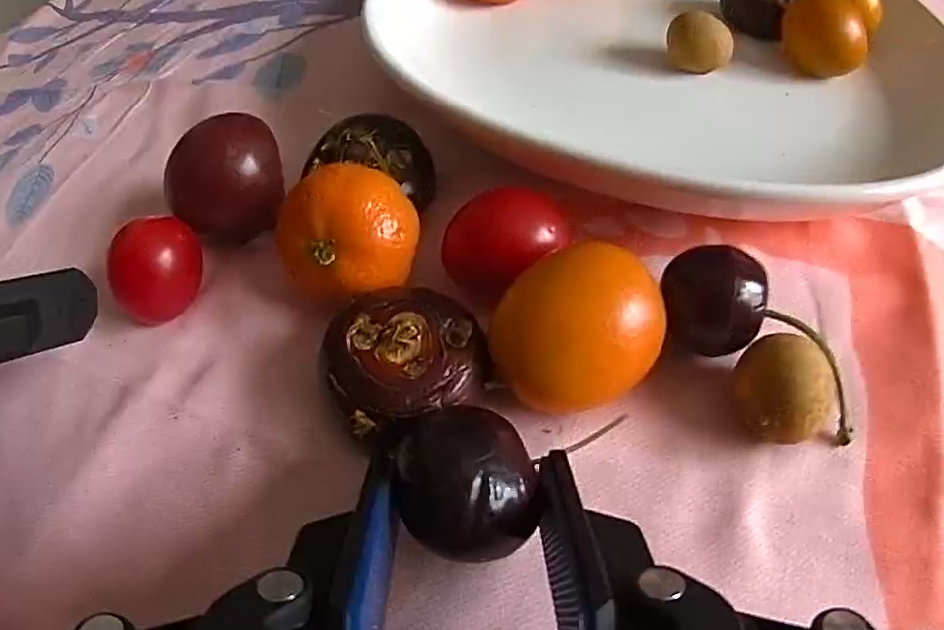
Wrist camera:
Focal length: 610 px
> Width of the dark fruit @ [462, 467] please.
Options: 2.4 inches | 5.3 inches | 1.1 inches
1.1 inches
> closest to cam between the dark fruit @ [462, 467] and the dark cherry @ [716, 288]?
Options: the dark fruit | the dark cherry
the dark fruit
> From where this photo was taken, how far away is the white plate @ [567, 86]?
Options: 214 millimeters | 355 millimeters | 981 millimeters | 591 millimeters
214 millimeters
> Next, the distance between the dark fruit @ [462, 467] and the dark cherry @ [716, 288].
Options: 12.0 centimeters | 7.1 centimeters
7.1 centimeters
